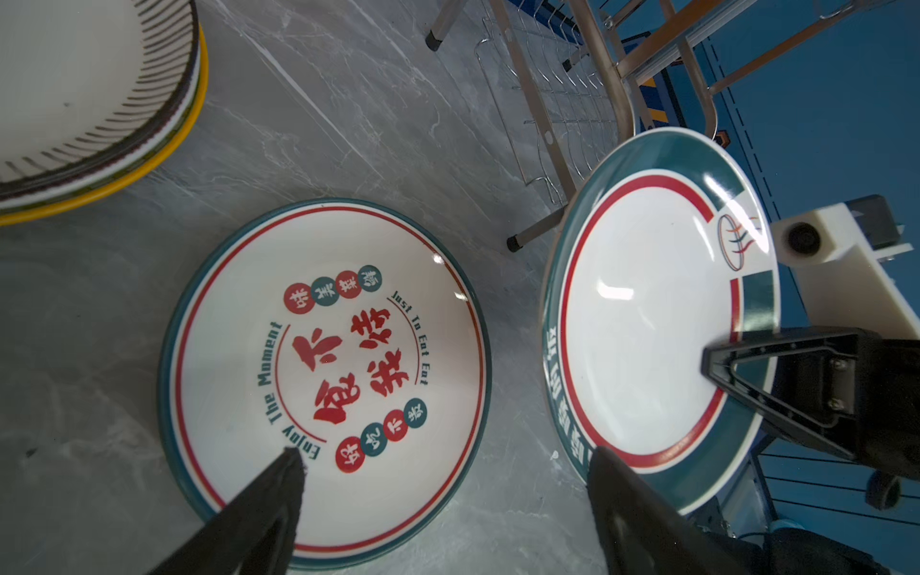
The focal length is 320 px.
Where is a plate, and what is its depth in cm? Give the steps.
Location: (327, 342)
Edge pixels: (180, 300), (472, 459)
Size in pixels = sqrt((472 - 180)^2 + (459 - 300)^2) = 332 px
Actual size: about 19.0 cm
Distance from the camera = focal length * actual size / size in pixels = 320 * 19.0 / 332 = 18.3 cm
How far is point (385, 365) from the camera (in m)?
0.22
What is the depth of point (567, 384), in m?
0.15
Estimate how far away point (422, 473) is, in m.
0.20
